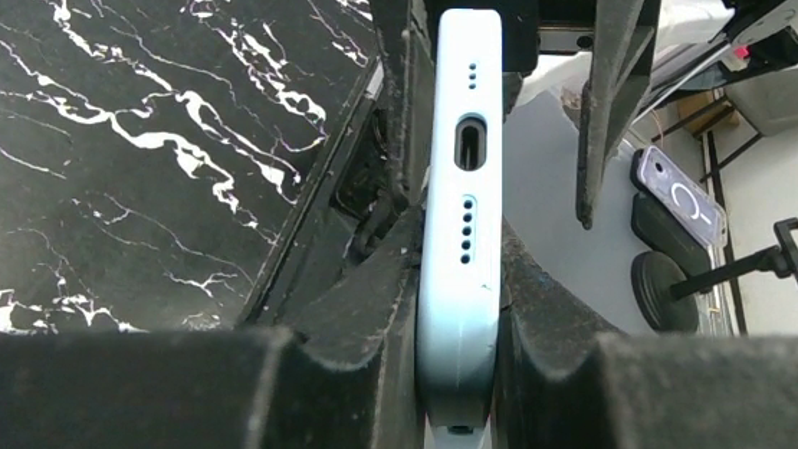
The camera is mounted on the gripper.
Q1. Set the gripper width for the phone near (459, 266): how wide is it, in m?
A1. That'd be about 0.011m.

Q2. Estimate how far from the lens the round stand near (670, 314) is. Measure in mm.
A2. Estimated at 720mm.

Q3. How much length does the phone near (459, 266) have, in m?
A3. I'd say 0.072m.

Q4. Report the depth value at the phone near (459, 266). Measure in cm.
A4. Roughly 9.0cm.

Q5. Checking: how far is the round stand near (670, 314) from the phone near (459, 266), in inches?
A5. Close to 27.4in.

